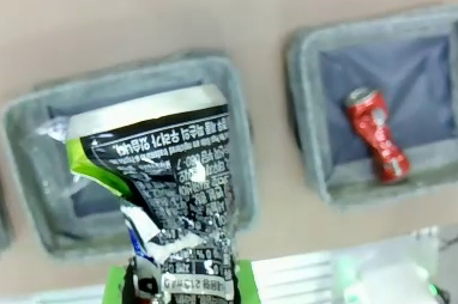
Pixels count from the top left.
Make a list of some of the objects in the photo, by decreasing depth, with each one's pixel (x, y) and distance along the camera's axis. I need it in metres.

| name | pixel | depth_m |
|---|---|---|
| gray fabric bin | [88, 222] | 0.611 |
| crushed red can | [367, 110] | 0.513 |

